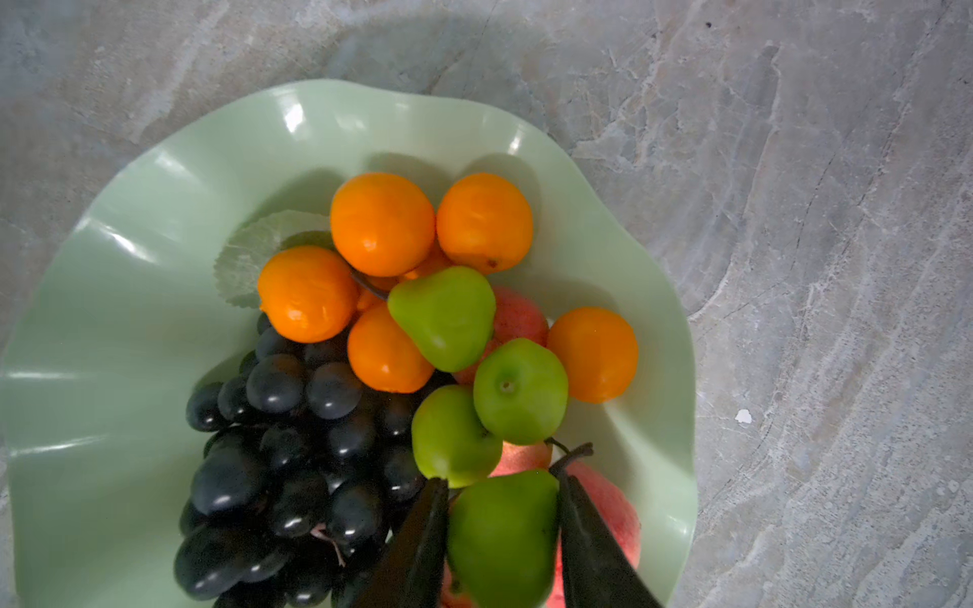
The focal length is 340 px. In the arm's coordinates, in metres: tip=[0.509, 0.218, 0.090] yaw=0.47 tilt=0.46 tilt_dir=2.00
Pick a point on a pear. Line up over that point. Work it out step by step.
Pear: pixel (441, 307)
Going straight down, the gripper lands at: (496, 495)
Error right in the image: about -0.016 m
Error up in the image: about 0.048 m
Image right, in the arm's axes = (cos(yaw), sin(yaw)) = (cos(0.47), sin(0.47)) = (0.892, 0.453)
Image up, in the arm's axes = (-sin(yaw), cos(yaw)) = (-0.453, 0.892)
Move = error right * image right + error up * image up = -0.016 * (0.892, 0.453) + 0.048 * (-0.453, 0.892) = (-0.036, 0.036) m
Goal = tip + move = (0.509, 0.218) + (-0.036, 0.036) = (0.473, 0.254) m
Length of the move = sqrt((-0.036)^2 + 0.036^2) = 0.051 m
Lined up to begin with (within 0.02 m)? 0.051 >= 0.02, so no
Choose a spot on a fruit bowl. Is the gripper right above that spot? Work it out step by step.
Fruit bowl: pixel (126, 328)
Going straight down, the gripper lands at: (496, 495)
Error right in the image: about -0.126 m
Error up in the image: about 0.041 m
Image right, in the arm's axes = (cos(yaw), sin(yaw)) = (cos(0.47), sin(0.47)) = (0.892, 0.453)
Image up, in the arm's axes = (-sin(yaw), cos(yaw)) = (-0.453, 0.892)
Move = error right * image right + error up * image up = -0.126 * (0.892, 0.453) + 0.041 * (-0.453, 0.892) = (-0.131, -0.021) m
Goal = tip + move = (0.509, 0.218) + (-0.131, -0.021) = (0.378, 0.197) m
Length of the move = sqrt((-0.131)^2 + (-0.021)^2) = 0.133 m
Lined up (within 0.02 m)? 0.133 >= 0.02, so no
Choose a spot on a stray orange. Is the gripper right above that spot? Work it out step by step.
Stray orange: pixel (305, 283)
Going straight down, the gripper lands at: (496, 495)
Error right in the image: about -0.062 m
Error up in the image: about 0.055 m
Image right, in the arm's axes = (cos(yaw), sin(yaw)) = (cos(0.47), sin(0.47)) = (0.892, 0.453)
Image up, in the arm's axes = (-sin(yaw), cos(yaw)) = (-0.453, 0.892)
Move = error right * image right + error up * image up = -0.062 * (0.892, 0.453) + 0.055 * (-0.453, 0.892) = (-0.080, 0.021) m
Goal = tip + move = (0.509, 0.218) + (-0.080, 0.021) = (0.429, 0.239) m
Length of the move = sqrt((-0.080)^2 + 0.021^2) = 0.083 m
Lined up (within 0.02 m)? 0.083 >= 0.02, so no
